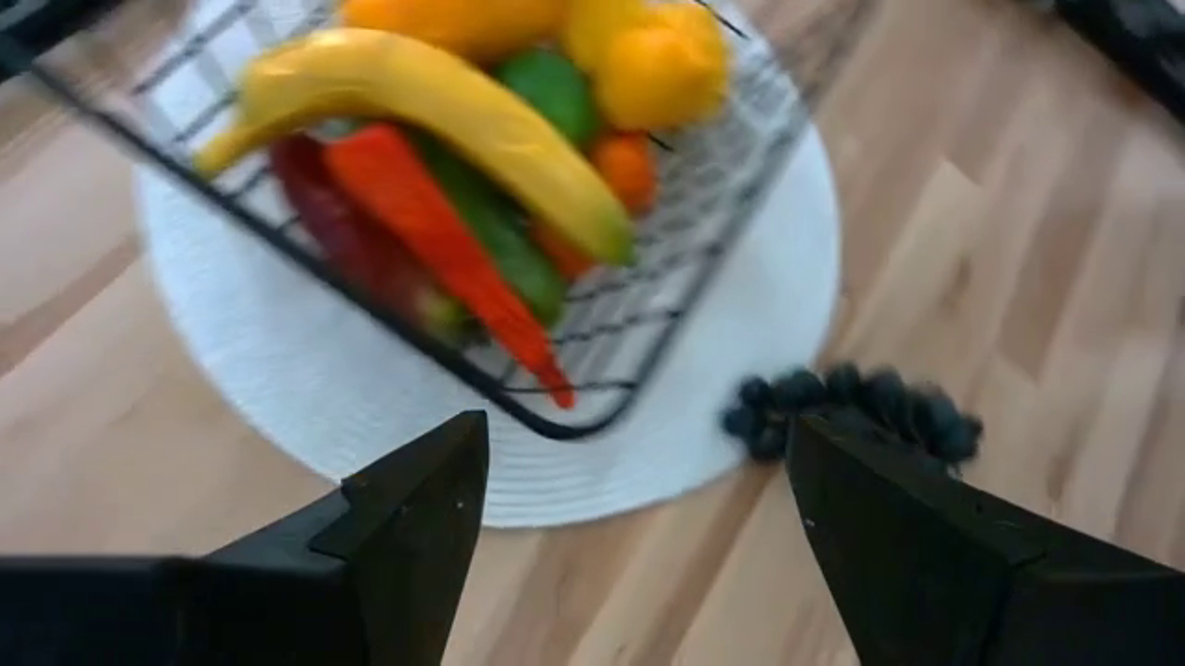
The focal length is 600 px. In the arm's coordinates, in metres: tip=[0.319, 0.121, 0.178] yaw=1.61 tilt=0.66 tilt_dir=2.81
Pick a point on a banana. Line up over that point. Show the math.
Banana: at (356, 73)
Where the gripper would land: (510, 478)
Offset right in the image ≈ -0.078 m
Offset up in the image ≈ 0.155 m
Image right, in the arm's axes = (cos(yaw), sin(yaw)) = (cos(1.61), sin(1.61)) = (-0.039, 0.999)
Image up, in the arm's axes = (-sin(yaw), cos(yaw)) = (-0.999, -0.039)
Move = offset right × image right + offset up × image up = -0.078 × (-0.039, 0.999) + 0.155 × (-0.999, -0.039) = (-0.152, -0.084) m
Target = tip + move = (0.319, 0.121) + (-0.152, -0.084) = (0.167, 0.037) m
Length of the move = √((-0.152)² + (-0.084)²) = 0.174 m
Lined up already (within 0.02 m)? 0.174 ≥ 0.02, so no
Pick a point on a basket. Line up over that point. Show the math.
Basket: at (723, 160)
Where the gripper would land: (510, 478)
Offset right in the image ≈ 0.121 m
Offset up in the image ≈ 0.189 m
Image right, in the arm's axes = (cos(yaw), sin(yaw)) = (cos(1.61), sin(1.61)) = (-0.039, 0.999)
Image up, in the arm's axes = (-sin(yaw), cos(yaw)) = (-0.999, -0.039)
Move = offset right × image right + offset up × image up = 0.121 × (-0.039, 0.999) + 0.189 × (-0.999, -0.039) = (-0.194, 0.114) m
Target = tip + move = (0.319, 0.121) + (-0.194, 0.114) = (0.125, 0.235) m
Length of the move = √((-0.194)² + 0.114²) = 0.225 m
Lined up already (within 0.02 m)? 0.225 ≥ 0.02, so no
